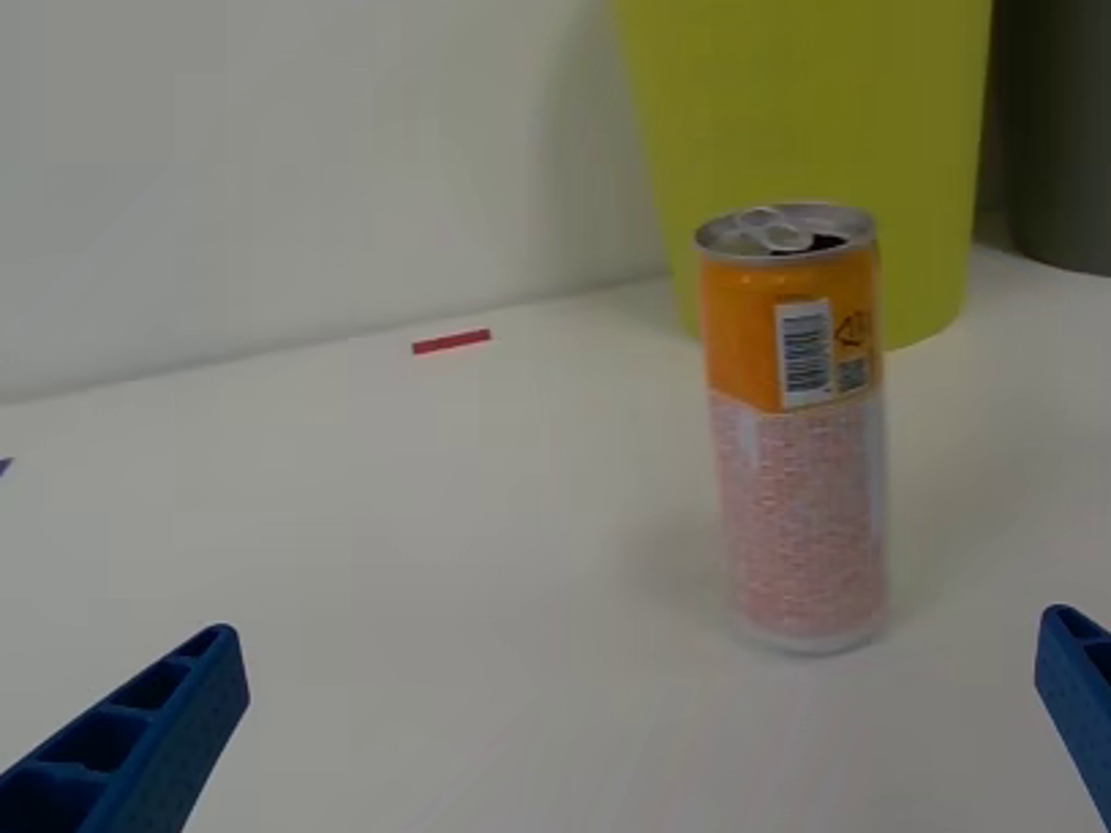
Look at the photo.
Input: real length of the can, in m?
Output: Measured end to end, the can is approximately 0.138 m.
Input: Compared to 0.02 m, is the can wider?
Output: Yes
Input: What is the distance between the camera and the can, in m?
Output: Along the camera's viewing axis, the can is 0.289 m out.
